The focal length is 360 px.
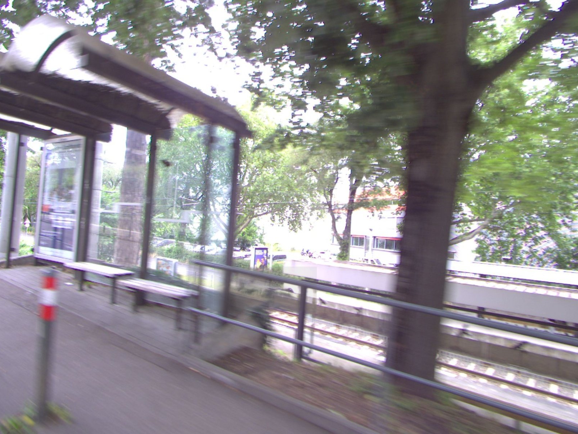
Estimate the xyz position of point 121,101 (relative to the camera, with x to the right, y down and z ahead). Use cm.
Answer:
(-200, -132, 433)

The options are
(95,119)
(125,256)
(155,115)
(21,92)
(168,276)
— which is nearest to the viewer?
(21,92)

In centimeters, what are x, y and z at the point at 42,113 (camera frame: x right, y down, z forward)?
(-337, -136, 497)

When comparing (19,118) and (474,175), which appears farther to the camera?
(474,175)

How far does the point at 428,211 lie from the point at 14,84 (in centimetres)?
405

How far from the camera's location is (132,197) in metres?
10.3

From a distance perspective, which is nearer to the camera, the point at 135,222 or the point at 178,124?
the point at 178,124

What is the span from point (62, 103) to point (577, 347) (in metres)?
17.5

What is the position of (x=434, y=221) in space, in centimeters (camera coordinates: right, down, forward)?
(128, 4, 311)

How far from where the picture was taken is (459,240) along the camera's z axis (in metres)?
3.23

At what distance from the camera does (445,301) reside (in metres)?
3.07

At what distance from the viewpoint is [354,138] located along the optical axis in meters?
2.76

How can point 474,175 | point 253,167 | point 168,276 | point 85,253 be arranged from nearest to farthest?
point 85,253, point 474,175, point 168,276, point 253,167

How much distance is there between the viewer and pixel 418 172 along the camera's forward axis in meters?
3.25

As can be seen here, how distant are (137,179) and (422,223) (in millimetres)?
9061

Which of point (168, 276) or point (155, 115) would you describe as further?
point (168, 276)

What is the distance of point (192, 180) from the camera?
44770 mm

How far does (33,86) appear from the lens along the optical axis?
3625 millimetres

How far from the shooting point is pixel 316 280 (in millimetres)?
9745

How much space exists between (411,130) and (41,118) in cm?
503

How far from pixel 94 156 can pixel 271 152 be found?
425 cm

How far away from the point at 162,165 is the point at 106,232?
15667 millimetres

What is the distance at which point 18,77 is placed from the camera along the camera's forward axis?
11.6 ft
